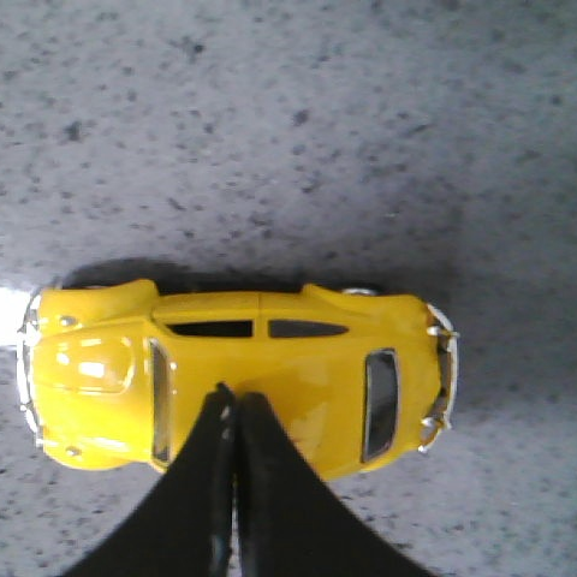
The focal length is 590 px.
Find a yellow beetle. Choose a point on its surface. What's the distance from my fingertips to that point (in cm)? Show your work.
Where the fingertips would meet: pixel (243, 435), depth ~ 11.7 cm
Yellow beetle: pixel (354, 367), depth ~ 13.0 cm
Forward = object depth - fingertip depth = 13.0 - 11.7 = 1.3 cm
Right of the fingertips ~ 2.4 cm
Down from the fingertips ~ -1.2 cm
Total distance = sqrt(forward**2 + right**2 + down**2) = sqrt(1.3**2 + 2.4**2 + (-1.2)**2) = 3.0 cm
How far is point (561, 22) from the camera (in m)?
0.15
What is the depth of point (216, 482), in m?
0.08
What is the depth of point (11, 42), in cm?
15.3
